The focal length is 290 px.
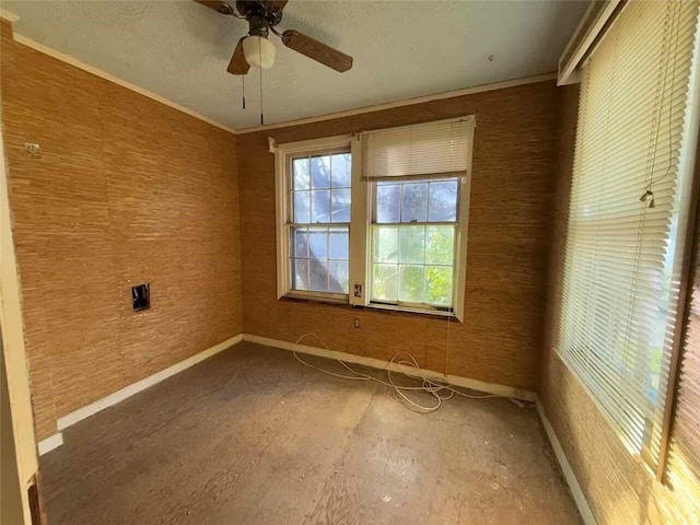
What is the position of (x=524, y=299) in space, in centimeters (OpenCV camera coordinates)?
(135, 28, 222)

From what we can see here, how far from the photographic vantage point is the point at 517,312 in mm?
2246

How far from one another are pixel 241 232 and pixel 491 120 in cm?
270

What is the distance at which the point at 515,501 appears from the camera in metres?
1.44

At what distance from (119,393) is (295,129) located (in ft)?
9.03

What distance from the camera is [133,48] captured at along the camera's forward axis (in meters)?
1.79

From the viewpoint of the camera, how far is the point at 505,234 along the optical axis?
7.30ft

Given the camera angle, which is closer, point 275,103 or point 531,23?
point 531,23

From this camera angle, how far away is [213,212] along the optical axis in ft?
9.75

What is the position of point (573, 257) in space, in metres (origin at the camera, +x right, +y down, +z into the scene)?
(1.31, -0.03, 1.69)

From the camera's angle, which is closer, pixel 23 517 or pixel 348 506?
pixel 23 517

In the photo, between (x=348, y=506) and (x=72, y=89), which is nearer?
(x=348, y=506)

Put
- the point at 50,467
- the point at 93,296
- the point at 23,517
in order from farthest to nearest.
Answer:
1. the point at 93,296
2. the point at 50,467
3. the point at 23,517

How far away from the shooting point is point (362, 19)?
1549 millimetres

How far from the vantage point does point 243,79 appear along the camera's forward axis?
2119 mm

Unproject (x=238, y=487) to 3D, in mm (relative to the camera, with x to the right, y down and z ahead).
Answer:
(-581, 1176, 1505)

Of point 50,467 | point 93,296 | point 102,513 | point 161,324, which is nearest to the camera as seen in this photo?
point 102,513

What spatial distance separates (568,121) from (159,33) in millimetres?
2539

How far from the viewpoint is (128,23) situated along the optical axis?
1.58 meters

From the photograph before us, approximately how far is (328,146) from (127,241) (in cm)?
190

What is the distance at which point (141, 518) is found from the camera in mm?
1341

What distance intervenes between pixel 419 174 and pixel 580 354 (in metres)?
1.67

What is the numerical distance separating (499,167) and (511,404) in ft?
5.98
